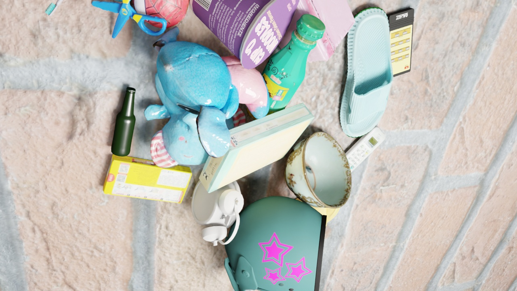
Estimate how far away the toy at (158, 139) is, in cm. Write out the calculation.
Edge pixels: (150, 145), (242, 123)
True size ≈ 16.4 cm
Apparent size = √((242 − 150)² + (145 − 123)²) = 95 px
Focal length ≈ 370 px
Depth = focal length × true size / apparent size = 370 × 16.4 / 95 = 63.9 cm
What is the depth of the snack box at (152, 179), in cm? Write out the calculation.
Edge pixels: (106, 174), (188, 185)
True size ≈ 15.9 cm
Apparent size = √((188 − 106)² + (185 − 174)²) = 83 px
Depth = focal length × true size / apparent size = 370 × 15.9 / 83 = 70.9 cm
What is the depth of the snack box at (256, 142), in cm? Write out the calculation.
Edge pixels: (201, 170), (313, 117)
True size ≈ 22.5 cm
Apparent size = √((313 − 201)² + (170 − 117)²) = 124 px
Depth = focal length × true size / apparent size = 370 × 22.5 / 124 = 67.1 cm
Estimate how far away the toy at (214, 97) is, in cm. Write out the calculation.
Edge pixels: (176, 27), (176, 165)
True size ≈ 21.2 cm
Apparent size = 165 − 27 = 138 px
Depth = focal length × true size / apparent size = 370 × 21.2 / 138 = 56.8 cm
